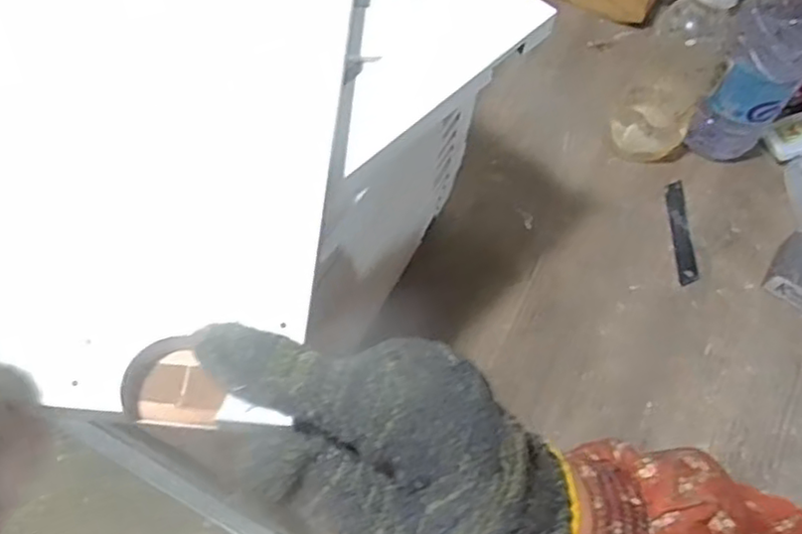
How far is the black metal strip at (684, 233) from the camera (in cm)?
53.9
